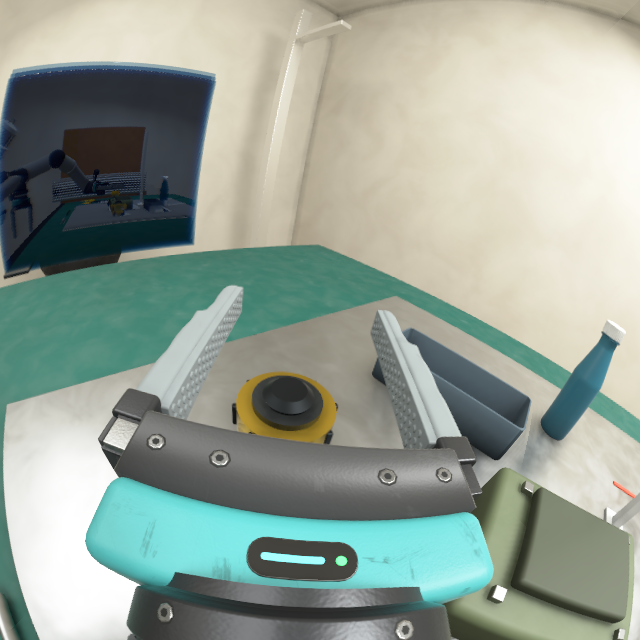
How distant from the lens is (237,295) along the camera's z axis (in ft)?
0.489

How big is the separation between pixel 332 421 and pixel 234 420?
78 mm

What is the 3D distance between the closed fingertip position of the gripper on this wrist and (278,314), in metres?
0.318

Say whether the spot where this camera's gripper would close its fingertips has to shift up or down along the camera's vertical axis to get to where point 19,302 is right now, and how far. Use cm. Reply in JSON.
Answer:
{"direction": "up", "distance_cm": 2.9}

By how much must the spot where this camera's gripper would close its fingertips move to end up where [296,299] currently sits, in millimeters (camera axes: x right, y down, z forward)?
(-39, -35, 380)

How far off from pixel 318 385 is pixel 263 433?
7.3cm

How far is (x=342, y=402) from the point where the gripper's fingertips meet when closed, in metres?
0.169

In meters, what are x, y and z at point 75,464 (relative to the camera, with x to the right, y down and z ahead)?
(-0.208, 0.123, 0.150)

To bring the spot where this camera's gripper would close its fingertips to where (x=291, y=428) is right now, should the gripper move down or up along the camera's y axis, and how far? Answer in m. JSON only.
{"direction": "down", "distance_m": 0.083}

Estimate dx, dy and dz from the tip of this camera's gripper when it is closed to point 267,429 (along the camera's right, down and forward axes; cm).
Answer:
(-3.1, 8.4, 1.8)

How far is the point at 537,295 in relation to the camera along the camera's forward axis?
106.0 centimetres

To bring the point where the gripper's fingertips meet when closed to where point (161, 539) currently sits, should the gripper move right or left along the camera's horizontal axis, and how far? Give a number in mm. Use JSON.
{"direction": "left", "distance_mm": 20}

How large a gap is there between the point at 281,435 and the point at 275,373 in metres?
0.069

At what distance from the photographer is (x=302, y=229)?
212.8 cm

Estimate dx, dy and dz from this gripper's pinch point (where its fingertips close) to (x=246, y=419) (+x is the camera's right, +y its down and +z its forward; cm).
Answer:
(-4.7, 7.8, 2.2)

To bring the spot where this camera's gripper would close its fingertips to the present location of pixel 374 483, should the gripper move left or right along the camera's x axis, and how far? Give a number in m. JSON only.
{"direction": "right", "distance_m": 0.019}

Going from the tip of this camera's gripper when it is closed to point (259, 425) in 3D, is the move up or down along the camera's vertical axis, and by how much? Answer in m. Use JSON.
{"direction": "down", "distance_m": 0.081}

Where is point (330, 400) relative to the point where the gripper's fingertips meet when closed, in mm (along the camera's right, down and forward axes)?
(15, 73, 58)

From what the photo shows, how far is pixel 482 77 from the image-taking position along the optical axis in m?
0.902

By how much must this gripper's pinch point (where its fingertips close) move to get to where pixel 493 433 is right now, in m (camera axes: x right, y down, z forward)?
(0.193, 0.128, 0.076)
